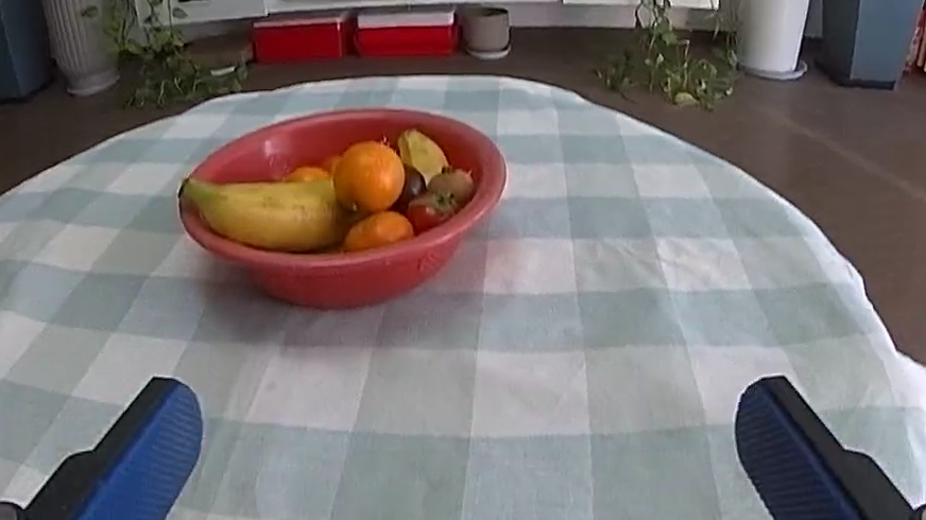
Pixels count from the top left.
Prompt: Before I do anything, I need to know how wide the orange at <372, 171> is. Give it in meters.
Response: That'd be about 0.038 meters.

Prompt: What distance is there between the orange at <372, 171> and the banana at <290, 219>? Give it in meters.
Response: The distance is about 0.050 meters.

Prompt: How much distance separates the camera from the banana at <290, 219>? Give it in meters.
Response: 0.328 meters, roughly.

